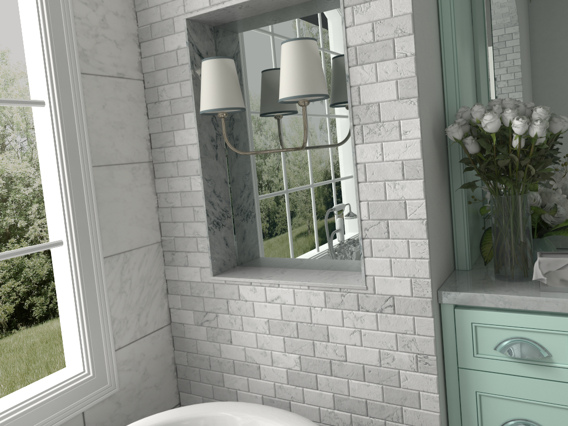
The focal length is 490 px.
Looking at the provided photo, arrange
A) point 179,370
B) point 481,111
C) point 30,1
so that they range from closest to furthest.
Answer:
point 481,111
point 30,1
point 179,370

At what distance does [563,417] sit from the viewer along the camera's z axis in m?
1.56

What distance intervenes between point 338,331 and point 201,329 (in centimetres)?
67

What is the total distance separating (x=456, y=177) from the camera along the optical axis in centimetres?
191

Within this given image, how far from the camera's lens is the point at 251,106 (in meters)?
2.13

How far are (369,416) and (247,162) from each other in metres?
1.14

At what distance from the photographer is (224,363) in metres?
2.14

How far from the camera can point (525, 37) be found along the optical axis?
2.12m

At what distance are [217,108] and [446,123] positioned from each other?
90 cm

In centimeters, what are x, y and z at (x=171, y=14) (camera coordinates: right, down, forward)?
(-47, -75, 207)

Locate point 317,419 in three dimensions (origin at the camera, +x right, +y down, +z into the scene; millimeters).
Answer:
(130, 891, 1931)

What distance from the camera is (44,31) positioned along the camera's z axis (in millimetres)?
1779

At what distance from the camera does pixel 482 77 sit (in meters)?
2.21

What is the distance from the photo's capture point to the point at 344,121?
1926 mm

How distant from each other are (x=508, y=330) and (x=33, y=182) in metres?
7.04

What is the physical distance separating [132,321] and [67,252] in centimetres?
44

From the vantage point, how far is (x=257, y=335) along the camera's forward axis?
2035mm

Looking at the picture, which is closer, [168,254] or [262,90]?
[262,90]

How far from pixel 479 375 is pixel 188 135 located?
1.44 m

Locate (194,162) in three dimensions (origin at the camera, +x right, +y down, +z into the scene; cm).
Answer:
(-38, -13, 209)

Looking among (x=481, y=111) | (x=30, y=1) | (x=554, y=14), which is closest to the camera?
(x=481, y=111)

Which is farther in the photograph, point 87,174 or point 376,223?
point 87,174

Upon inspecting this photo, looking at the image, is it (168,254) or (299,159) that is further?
(168,254)
